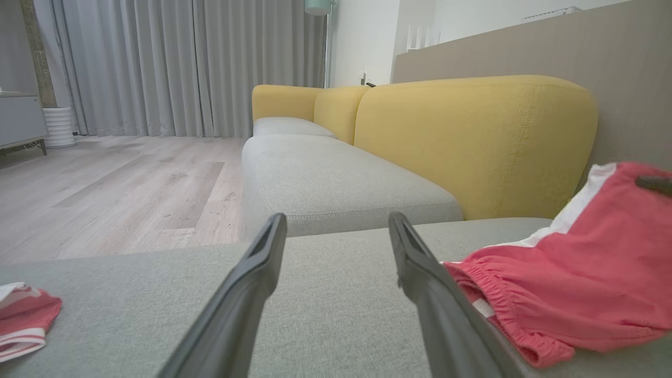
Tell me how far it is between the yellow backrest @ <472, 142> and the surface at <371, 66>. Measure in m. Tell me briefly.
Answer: Around 1.61 meters.
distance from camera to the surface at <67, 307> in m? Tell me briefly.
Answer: 0.23 meters or so.
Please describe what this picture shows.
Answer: A gripper's two fingers reach over a grey cushioned surface with pieces of red and white fabric on it, with a sofa, a wooden floor and long curtains beyond.
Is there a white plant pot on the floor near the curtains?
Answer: Yes, on the left.
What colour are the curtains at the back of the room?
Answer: Grey
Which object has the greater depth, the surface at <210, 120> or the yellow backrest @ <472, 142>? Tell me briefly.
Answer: Probably the surface at <210, 120>.
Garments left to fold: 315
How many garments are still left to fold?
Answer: There are 315 garments left to fold.
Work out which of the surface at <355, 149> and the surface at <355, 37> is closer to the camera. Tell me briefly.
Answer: It looks like the surface at <355, 149> is nearer.
